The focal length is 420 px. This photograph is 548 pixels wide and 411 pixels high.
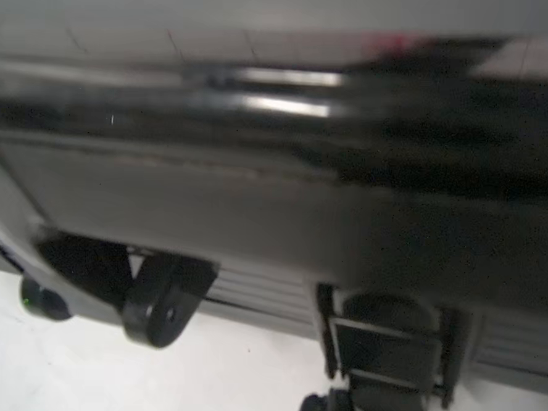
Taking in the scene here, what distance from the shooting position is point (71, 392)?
5.33 inches

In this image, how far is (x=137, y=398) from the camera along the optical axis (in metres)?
0.129

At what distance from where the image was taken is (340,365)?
8.4 centimetres

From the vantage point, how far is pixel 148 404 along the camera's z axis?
0.415 ft

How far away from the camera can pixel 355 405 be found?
0.314ft

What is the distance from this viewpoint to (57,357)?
0.472 ft

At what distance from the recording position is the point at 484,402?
0.103 metres

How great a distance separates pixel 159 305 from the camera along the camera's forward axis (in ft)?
0.283

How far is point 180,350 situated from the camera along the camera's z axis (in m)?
0.133

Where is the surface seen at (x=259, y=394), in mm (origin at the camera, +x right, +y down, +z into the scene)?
(-3, 48, 119)
